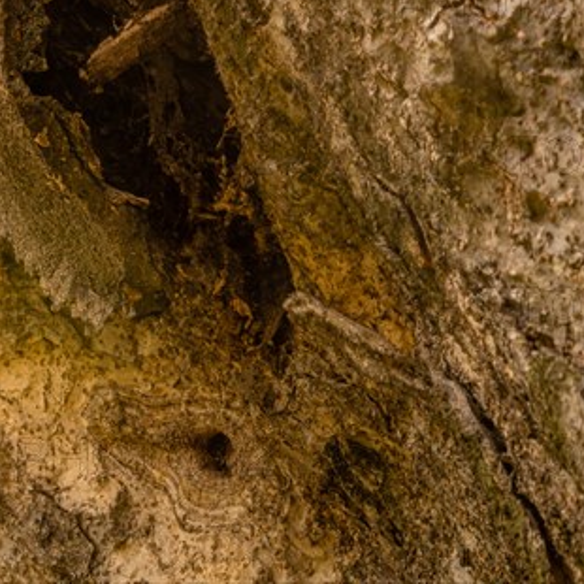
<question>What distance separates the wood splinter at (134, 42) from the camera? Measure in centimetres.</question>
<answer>77.9 cm.</answer>
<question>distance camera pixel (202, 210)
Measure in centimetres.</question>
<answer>80.9 cm or so.</answer>
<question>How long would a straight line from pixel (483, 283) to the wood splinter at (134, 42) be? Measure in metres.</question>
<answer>I'd say 0.186 m.</answer>
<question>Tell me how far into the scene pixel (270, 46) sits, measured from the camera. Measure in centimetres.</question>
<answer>Its depth is about 72.0 cm.</answer>
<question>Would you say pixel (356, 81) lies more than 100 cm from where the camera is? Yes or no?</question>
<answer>No</answer>
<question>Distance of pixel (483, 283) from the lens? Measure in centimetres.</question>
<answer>The camera is 68.1 cm from pixel (483, 283).</answer>
